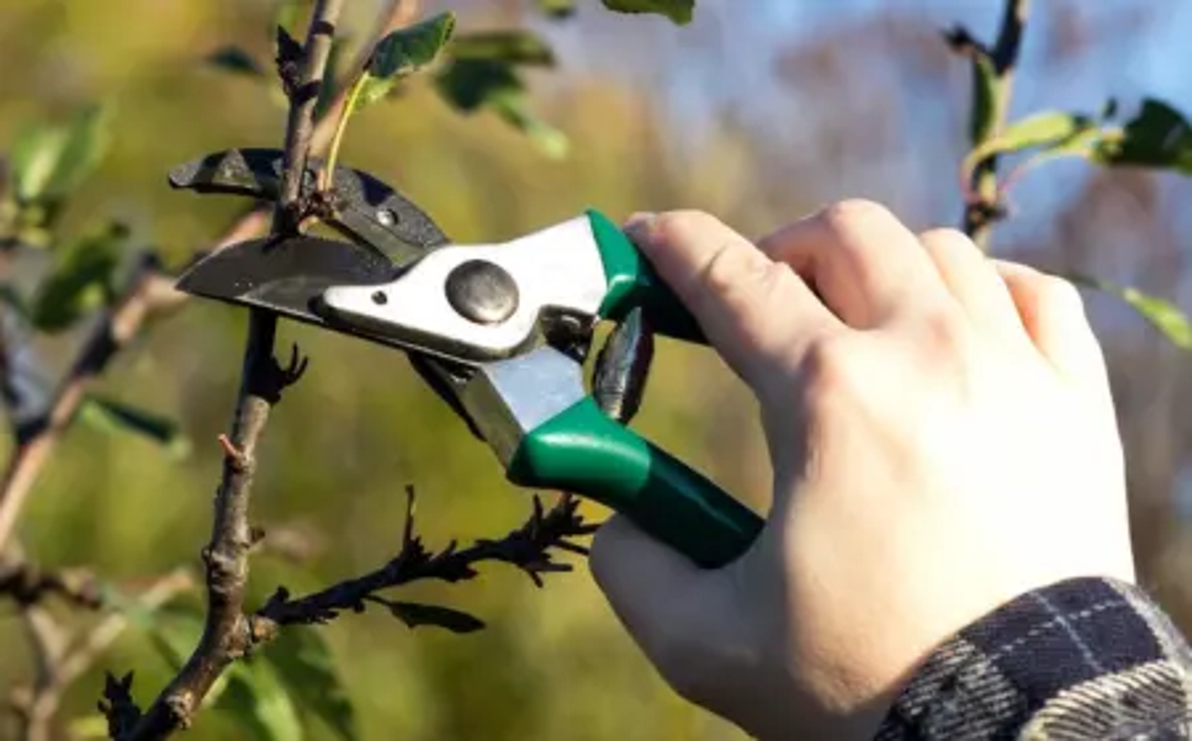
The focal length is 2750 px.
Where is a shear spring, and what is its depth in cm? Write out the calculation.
Position in the image: (623, 369)
Edges: (613, 416), (637, 310)
Size in pixels = √((637 − 613)² + (416 − 310)²) = 109 px
Actual size ≈ 2.8 cm
Depth = focal length × actual size ÷ size in pixels = 2750 × 2.8 ÷ 109 = 70.6 cm
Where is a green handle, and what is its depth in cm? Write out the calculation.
Position in the image: (634, 482)
Edges: (531, 432), (750, 541)
Size in pixels = √((750 − 531)² + (541 − 432)²) = 245 px
Actual size ≈ 6.1 cm
Depth = focal length × actual size ÷ size in pixels = 2750 × 6.1 ÷ 245 = 68.5 cm
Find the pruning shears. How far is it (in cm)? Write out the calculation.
Position in the image: (483, 334)
Edges: (197, 160), (758, 520)
Size in pixels = √((758 − 197)² + (520 − 160)²) = 667 px
Actual size ≈ 16.8 cm
Depth = focal length × actual size ÷ size in pixels = 2750 × 16.8 ÷ 667 = 69.3 cm
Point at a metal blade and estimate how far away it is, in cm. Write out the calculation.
Position in the image: (305, 287)
Edges: (221, 250), (470, 369)
Size in pixels = √((470 − 221)² + (369 − 250)²) = 276 px
Actual size ≈ 6.6 cm
Depth = focal length × actual size ÷ size in pixels = 2750 × 6.6 ÷ 276 = 65.8 cm
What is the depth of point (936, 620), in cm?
63.0
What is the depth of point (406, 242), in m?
0.71
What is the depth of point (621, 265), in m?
0.72
